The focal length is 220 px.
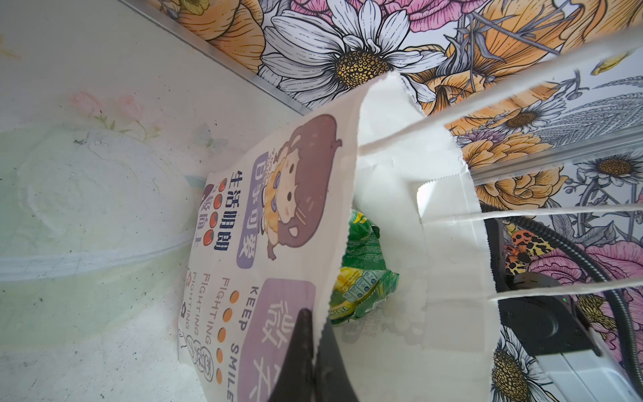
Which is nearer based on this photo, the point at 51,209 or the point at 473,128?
the point at 51,209

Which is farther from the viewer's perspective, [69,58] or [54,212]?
[69,58]

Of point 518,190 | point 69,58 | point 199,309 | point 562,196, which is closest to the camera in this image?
point 199,309

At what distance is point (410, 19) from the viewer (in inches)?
12.91

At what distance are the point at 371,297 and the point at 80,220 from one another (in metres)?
0.291

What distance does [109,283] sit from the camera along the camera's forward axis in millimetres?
224

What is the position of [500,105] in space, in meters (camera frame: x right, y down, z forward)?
(0.395, -0.173, 0.474)

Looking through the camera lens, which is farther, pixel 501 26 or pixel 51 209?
pixel 501 26

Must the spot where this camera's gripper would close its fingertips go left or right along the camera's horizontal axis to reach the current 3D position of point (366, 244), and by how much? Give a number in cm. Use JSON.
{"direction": "right", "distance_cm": 6.1}

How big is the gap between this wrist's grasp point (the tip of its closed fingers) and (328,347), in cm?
2.4

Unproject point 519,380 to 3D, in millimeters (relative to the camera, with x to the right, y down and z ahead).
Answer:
(527, 446, 577)

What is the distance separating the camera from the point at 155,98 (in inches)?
11.34

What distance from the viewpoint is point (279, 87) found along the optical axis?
45.6cm

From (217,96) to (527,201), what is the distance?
83.0cm

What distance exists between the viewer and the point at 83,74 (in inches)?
9.62

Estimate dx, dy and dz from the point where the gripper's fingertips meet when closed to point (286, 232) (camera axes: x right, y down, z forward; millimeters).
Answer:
(-14, -31, 28)

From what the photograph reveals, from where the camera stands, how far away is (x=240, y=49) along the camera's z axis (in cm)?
38.4

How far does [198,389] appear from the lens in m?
0.254

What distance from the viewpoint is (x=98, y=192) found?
0.233 m

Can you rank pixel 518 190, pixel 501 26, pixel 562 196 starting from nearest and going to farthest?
pixel 501 26
pixel 562 196
pixel 518 190

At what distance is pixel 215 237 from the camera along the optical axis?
0.716 ft

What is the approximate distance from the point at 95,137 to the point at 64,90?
50mm

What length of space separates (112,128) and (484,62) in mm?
552

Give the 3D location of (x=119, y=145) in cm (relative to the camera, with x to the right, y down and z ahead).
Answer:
(-21.7, -5.0, 25.3)

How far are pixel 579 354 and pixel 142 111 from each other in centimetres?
54.2

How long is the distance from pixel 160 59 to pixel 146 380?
0.355 meters

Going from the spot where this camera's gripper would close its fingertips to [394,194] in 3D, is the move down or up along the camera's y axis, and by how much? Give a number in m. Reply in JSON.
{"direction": "up", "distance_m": 0.050}
